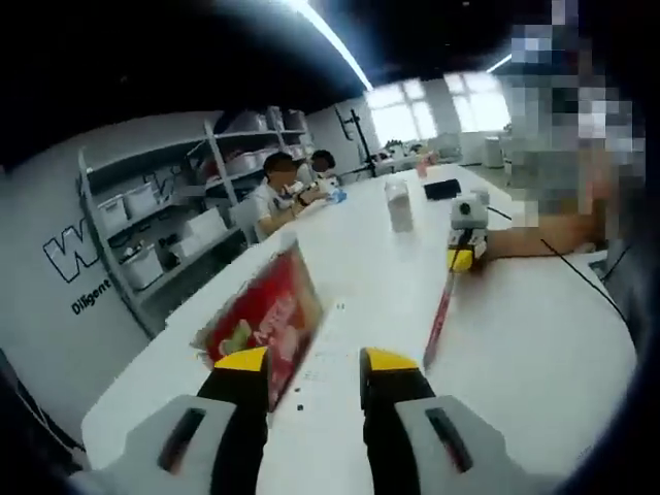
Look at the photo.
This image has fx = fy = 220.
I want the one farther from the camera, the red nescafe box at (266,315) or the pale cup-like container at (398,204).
pale cup-like container
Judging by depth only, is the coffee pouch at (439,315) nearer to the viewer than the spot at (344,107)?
yes
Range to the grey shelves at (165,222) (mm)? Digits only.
1979
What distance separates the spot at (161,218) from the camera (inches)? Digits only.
76.0
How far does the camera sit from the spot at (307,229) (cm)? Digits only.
102.0
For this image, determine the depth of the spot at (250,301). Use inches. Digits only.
10.0
